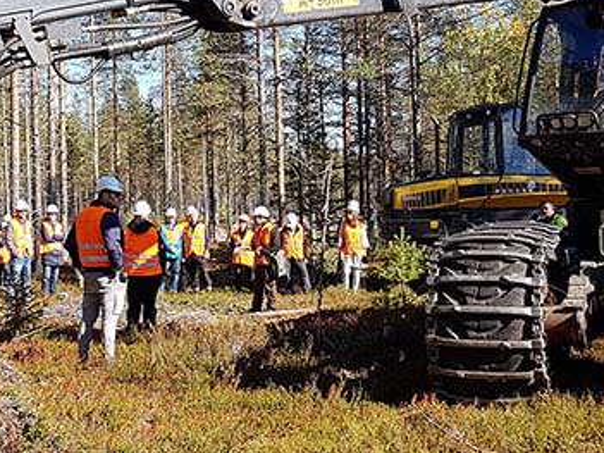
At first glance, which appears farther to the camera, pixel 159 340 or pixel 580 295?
pixel 159 340

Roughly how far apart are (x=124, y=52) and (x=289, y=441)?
2884mm

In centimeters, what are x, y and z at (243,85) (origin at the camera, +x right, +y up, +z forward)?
(-211, 506, 3286)

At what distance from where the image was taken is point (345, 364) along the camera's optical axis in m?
8.92

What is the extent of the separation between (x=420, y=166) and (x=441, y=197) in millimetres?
11078

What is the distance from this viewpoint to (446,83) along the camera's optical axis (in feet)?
101

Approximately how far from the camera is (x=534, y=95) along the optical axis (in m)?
7.61

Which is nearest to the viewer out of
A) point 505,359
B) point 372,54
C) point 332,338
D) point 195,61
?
point 505,359

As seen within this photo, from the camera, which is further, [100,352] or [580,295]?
[100,352]

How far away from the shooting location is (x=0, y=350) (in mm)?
10042

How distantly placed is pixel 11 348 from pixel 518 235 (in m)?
5.99

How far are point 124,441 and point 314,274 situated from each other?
13.6m

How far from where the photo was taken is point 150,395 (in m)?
8.21

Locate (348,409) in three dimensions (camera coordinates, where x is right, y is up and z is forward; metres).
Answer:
(0.35, -1.41, 7.26)

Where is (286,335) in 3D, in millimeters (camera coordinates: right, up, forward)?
(-181, -1212, 10415)

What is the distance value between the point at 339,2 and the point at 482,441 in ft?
10.5

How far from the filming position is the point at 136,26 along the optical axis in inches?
237

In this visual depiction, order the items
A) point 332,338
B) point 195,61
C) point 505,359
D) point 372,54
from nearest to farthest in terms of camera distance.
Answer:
point 505,359 < point 332,338 < point 372,54 < point 195,61

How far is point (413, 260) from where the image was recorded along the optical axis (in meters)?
13.6

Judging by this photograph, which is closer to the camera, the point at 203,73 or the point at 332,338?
the point at 332,338

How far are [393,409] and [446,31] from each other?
23633 mm

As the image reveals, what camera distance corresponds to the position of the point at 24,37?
538cm

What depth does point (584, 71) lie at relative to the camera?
7.36 metres
